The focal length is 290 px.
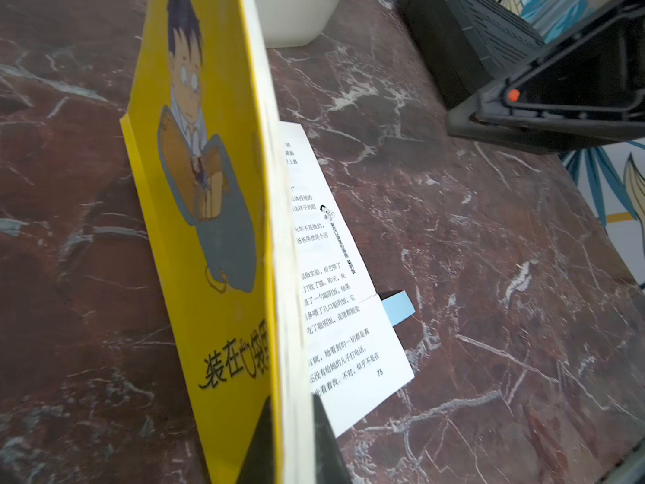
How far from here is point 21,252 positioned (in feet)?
0.450

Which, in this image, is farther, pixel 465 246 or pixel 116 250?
pixel 465 246

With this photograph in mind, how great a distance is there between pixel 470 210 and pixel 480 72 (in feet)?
0.630

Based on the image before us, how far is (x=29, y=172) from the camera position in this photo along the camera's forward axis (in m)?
0.153

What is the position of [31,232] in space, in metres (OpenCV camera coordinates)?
(-0.160, -0.005, 0.142)

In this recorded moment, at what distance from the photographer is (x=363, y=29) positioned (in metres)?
0.457

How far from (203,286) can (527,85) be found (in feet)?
0.637

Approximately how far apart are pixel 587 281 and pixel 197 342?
0.564 m

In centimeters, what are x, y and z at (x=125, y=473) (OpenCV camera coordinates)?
(-9.3, 10.3, 12.8)

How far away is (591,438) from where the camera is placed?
0.322 meters

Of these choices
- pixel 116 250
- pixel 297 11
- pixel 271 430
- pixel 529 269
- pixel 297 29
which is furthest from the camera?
pixel 529 269

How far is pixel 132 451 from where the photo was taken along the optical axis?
13.2cm

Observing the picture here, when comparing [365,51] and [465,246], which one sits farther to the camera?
[365,51]

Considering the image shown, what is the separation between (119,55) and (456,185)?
390 millimetres

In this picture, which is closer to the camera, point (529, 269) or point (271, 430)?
point (271, 430)

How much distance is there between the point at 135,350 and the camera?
0.485 feet

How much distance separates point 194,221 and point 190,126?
1.47 inches

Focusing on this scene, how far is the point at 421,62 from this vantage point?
515 millimetres

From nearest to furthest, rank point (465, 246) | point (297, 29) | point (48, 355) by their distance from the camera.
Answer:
point (48, 355), point (297, 29), point (465, 246)

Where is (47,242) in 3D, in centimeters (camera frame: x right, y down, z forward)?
(-15.3, 0.0, 14.5)

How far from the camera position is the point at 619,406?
0.374 metres

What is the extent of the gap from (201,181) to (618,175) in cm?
83.4

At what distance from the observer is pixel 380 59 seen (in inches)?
17.43
